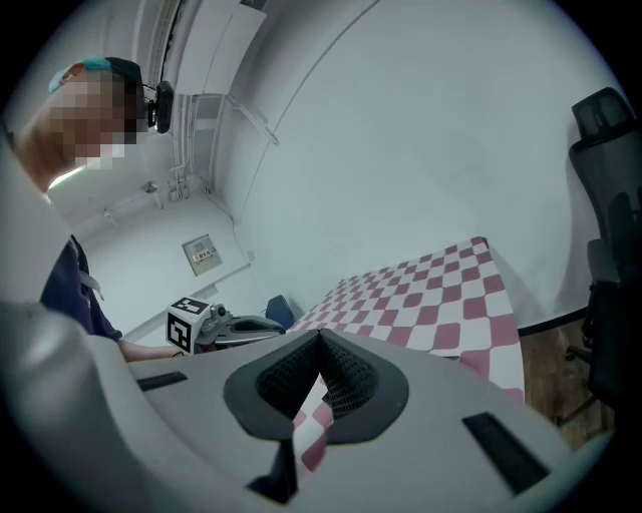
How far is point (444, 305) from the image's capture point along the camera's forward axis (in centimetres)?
37.3

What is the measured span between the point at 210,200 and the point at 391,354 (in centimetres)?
310.9

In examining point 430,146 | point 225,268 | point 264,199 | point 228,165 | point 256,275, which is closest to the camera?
point 430,146

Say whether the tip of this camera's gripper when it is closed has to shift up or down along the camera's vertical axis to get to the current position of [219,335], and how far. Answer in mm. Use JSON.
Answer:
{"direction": "down", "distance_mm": 68}

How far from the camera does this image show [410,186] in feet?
2.168

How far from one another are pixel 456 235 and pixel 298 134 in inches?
46.60

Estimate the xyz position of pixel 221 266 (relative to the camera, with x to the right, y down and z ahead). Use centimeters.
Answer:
(-156.0, 17.0, 210.0)

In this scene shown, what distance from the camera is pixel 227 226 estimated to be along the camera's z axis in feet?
7.569

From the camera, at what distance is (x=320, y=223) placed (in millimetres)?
1152

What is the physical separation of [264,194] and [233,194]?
0.876m

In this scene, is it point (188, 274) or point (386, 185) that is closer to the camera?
point (386, 185)

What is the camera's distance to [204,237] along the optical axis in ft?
6.700

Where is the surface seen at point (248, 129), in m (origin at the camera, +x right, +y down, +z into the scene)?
(-0.753, -1.290, 1.201)

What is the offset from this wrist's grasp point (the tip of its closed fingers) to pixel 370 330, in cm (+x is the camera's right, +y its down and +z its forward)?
(18.0, 21.3, 38.4)

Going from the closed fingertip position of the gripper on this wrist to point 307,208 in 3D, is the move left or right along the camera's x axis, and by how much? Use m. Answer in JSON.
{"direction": "left", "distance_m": 0.106}

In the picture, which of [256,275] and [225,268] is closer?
[225,268]

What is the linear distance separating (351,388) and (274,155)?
4.904ft

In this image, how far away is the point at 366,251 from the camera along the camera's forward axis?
0.997m

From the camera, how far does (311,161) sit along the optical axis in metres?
0.961

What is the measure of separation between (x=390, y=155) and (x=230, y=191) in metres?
2.198

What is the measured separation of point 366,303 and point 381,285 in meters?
0.151

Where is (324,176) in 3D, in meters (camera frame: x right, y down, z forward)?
(0.019, -0.528, 0.953)

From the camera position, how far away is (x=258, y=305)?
228.9 centimetres

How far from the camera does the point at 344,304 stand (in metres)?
0.811

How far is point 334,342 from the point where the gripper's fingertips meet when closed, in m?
0.026

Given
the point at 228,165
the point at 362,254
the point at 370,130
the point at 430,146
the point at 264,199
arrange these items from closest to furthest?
1. the point at 430,146
2. the point at 370,130
3. the point at 362,254
4. the point at 264,199
5. the point at 228,165
